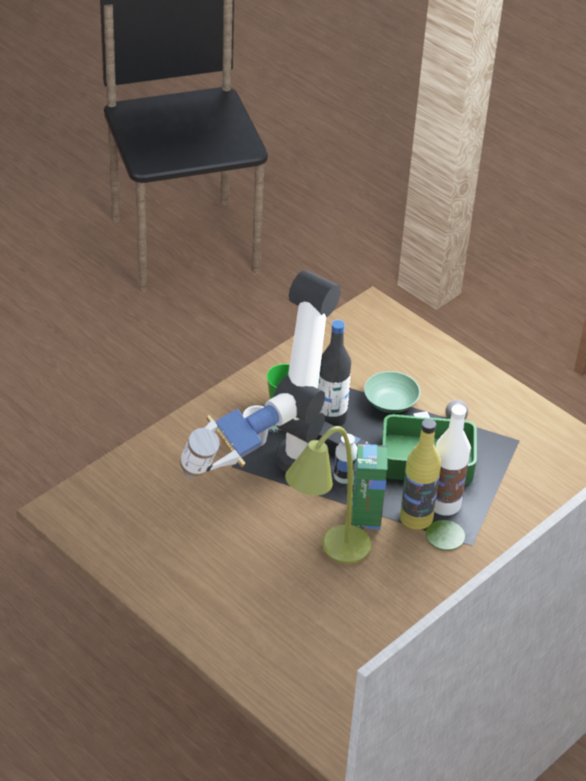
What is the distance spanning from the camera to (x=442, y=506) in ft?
12.694

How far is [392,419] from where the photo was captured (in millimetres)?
4030

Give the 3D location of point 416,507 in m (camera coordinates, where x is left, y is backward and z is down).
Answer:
(-0.277, -3.802, 0.264)

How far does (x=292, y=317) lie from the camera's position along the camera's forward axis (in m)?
5.367

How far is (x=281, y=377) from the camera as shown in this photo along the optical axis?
4.100 metres

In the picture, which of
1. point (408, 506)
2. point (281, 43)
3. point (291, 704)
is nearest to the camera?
point (291, 704)

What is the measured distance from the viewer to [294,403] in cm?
360.1

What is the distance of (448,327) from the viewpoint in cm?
536.4

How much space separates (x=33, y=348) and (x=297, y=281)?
176.4 cm

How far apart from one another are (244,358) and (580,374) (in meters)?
1.038

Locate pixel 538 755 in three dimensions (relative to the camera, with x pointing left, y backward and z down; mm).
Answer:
(-589, -4055, 876)

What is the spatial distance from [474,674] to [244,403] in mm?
1011

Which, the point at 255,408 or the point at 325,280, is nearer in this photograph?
the point at 325,280

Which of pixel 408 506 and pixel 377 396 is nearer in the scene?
pixel 408 506

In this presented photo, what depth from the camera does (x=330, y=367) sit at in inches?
155.51

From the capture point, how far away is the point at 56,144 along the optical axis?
236.20 inches

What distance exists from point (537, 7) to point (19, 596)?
11.746 feet
